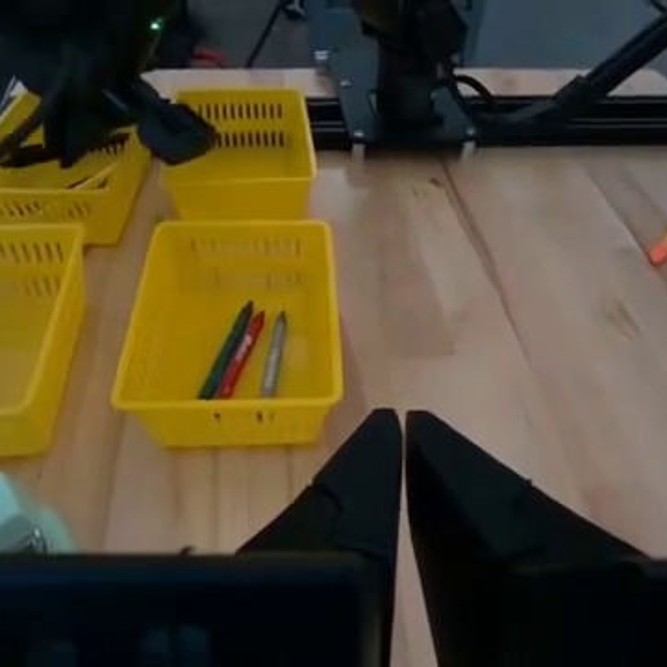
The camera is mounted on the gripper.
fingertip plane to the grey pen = 253 mm
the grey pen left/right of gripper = left
